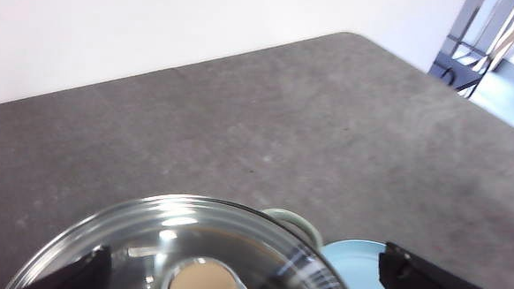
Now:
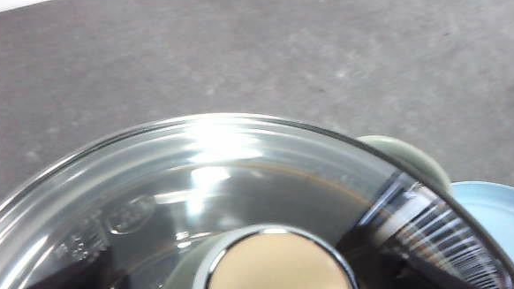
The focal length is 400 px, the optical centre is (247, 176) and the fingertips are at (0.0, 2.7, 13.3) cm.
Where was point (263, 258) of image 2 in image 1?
[198, 274]
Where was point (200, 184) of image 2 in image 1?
[164, 242]
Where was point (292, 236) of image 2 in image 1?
[213, 264]
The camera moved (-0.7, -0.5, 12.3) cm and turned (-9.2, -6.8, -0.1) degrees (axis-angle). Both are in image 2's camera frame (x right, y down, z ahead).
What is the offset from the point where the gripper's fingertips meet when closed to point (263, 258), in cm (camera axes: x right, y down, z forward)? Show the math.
In image 1: (198, 274)
Lens distortion: small
Without the rotation = (198, 274) rotated by (9.2, 6.8, 0.1) degrees = (246, 207)
Parallax in y = 207 - 258 = -51 px
Pixels from centre = 207 - 176 = 31 px
Depth = (focal length * move down - pixels from centre * move ahead) / parallax = (400 * (-0.5) - 31 * 12.3) / (-51) = (-200 - 381.3) / (-51) = -581.3 / (-51) = 11.4 cm
Right of the camera = (x - centre x) * depth / focal length = (263 - 247) * 11.4 / 400 = 0.5 cm
Down from the camera = (y - centre y) * depth / focal length = (258 - 176) * 11.4 / 400 = 2.3 cm
From the fingertips = (right, down, depth) - fingertips = (0.5, 2.3, 11.4) - (0.0, 2.7, 13.3) = (0.5, -0.4, -1.9) cm
Between the fingers? yes
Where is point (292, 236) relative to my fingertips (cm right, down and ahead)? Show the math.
In image 1: (213, 264)
Lens distortion: small
Without the rotation = (213, 264) rotated by (9.2, 6.8, 0.1) degrees = (261, 198)
Parallax in y = 198 - 236 = -38 px
Pixels from centre = 198 - 176 = 22 px
Depth = (focal length * move down - pixels from centre * move ahead) / parallax = (400 * (-0.5) - 22 * 12.3) / (-38) = (-200 - 270.6) / (-38) = -470.6 / (-38) = 12.4 cm
Right of the camera = (x - centre x) * depth / focal length = (292 - 247) * 12.4 / 400 = 1.4 cm
Down from the camera = (y - centre y) * depth / focal length = (236 - 176) * 12.4 / 400 = 1.9 cm
From the fingertips = (right, down, depth) - fingertips = (1.4, 1.9, 12.4) - (0.0, 2.7, 13.3) = (1.4, -0.8, -0.9) cm
Between the fingers? maybe
